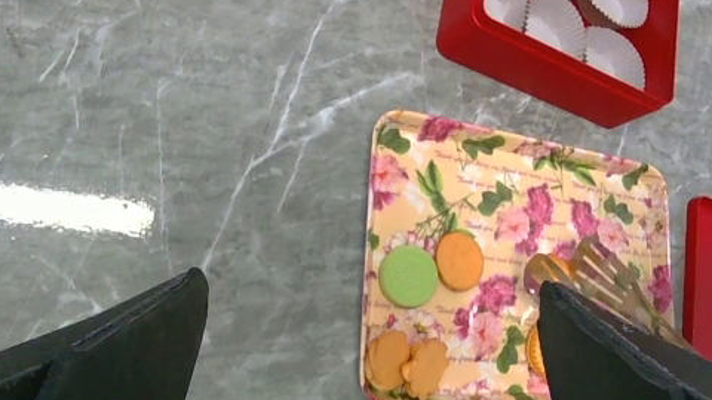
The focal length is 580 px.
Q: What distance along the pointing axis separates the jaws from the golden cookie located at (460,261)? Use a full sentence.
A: The forward distance from the fingertips along the gripper's pointing direction to the golden cookie located at (460,261) is 6.7 inches.
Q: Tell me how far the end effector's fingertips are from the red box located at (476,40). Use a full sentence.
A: The straight-line distance between the gripper tips and the red box located at (476,40) is 13.0 inches.
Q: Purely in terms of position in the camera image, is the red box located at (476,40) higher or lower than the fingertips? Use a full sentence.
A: In the camera image, the red box located at (476,40) appears higher than the fingertips.
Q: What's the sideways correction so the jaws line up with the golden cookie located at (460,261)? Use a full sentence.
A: The left-right offset of the golden cookie located at (460,261) with respect to the end effector is 2.1 inches to the right.
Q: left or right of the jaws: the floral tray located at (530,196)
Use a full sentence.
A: To reach the floral tray, the hand has to go right.
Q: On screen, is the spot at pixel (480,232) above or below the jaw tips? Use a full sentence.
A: In the image, the spot at pixel (480,232) is above the jaw tips.
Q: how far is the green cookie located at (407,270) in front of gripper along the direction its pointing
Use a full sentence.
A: Along the gripper's pointing direction, the green cookie located at (407,270) lies ahead of the fingertips by 6.1 inches.
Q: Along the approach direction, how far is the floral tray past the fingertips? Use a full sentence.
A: Counting only the direction the gripper points, the floral tray is ahead of the jaw tips by 9.5 inches.
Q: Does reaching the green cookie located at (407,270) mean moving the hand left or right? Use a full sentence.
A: Measured against the claw, the green cookie located at (407,270) lies right.
